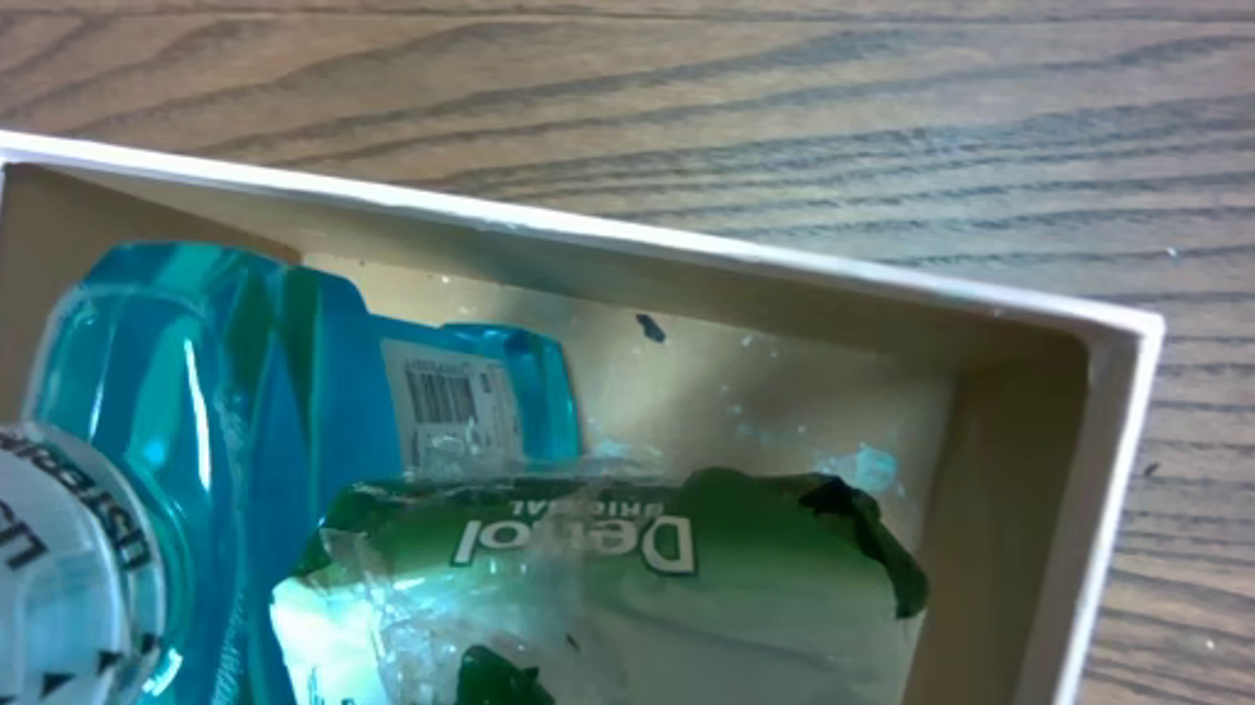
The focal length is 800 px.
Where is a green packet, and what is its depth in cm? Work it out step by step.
Pixel: (730, 585)
Endpoints: (290, 674), (904, 677)
Size in pixels = sqrt((904 - 290)^2 + (677 - 674)^2) = 614 px
Physical size ≈ 4.9 cm
Depth = focal length * physical size / size in pixels = 800 * 4.9 / 614 = 6.4 cm
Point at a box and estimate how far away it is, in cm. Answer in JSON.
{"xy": [949, 389], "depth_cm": 19.1}
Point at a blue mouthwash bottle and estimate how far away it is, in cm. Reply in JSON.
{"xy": [254, 394], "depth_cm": 9.7}
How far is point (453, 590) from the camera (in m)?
0.063
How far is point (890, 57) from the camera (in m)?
0.194
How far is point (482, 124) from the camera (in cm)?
21.9
